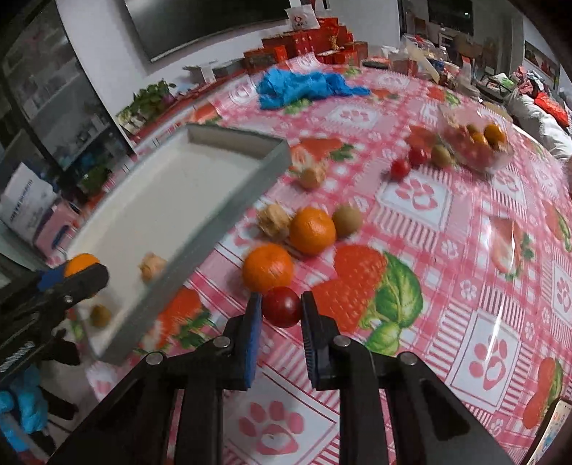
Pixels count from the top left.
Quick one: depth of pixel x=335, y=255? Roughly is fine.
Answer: 178 mm
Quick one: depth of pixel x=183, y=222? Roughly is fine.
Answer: 227 mm
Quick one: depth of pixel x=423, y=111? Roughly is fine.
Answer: 299 mm
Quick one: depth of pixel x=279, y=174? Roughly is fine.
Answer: 234 mm
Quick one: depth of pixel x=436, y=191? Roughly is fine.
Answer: 197 mm
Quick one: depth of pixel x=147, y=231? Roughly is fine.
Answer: 233 mm
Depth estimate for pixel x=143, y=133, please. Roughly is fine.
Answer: 1186 mm
